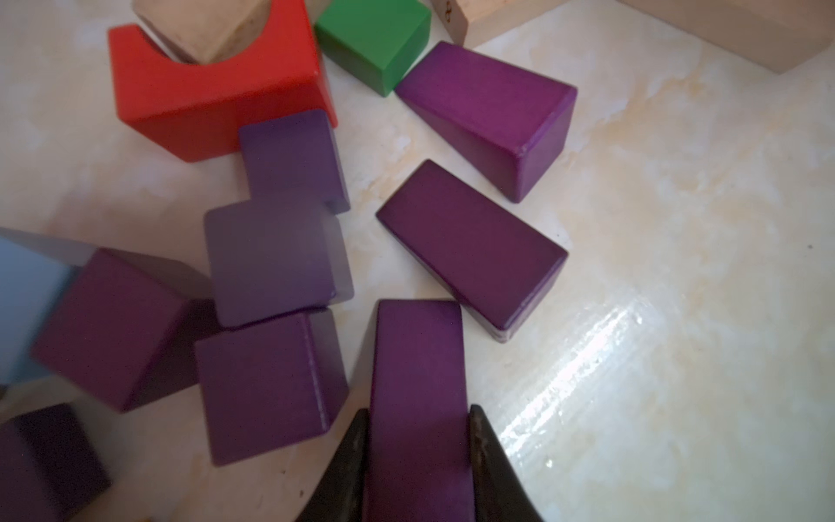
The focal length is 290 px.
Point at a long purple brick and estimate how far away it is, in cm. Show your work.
Position in the image: (419, 486)
Edge pixels: (370, 411), (467, 411)
Size in pixels = 467 - 370 = 97 px
Real size ~ 2.9 cm
Depth = focal length * real size / size in pixels = 290 * 2.9 / 97 = 8.7 cm
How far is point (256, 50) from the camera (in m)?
0.086
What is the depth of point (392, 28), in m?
0.102
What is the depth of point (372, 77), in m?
0.108
